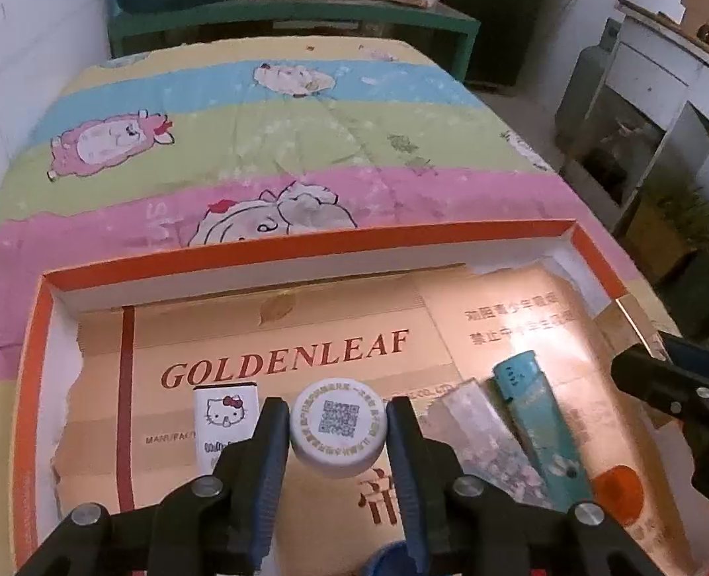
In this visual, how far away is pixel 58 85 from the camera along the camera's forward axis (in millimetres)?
368

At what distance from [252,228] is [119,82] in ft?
1.08

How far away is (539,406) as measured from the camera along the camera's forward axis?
15.7cm

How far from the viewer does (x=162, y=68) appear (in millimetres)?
394

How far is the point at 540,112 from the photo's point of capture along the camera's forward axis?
1.84 m

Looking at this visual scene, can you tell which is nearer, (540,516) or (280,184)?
(540,516)

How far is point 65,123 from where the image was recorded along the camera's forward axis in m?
0.30

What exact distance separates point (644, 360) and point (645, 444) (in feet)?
0.25

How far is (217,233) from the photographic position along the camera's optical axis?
216mm

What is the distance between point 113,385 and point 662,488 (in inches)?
10.86

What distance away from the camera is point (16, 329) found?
159mm

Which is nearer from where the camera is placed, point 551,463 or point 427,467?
point 427,467

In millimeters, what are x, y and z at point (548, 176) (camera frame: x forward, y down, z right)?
(327, -101, 175)

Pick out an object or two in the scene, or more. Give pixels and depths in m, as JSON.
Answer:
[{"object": "pastel striped cartoon-sheep quilt", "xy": [245, 133], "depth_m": 0.297}, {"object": "shallow orange-rimmed cardboard tray", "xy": [318, 244], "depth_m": 0.187}, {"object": "printed QR code", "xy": [338, 428], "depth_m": 0.111}]

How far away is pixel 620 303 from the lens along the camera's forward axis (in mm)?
149

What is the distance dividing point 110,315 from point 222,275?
0.201 ft

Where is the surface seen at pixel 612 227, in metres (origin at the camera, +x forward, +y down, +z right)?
(1.159, -0.212, 0.870)
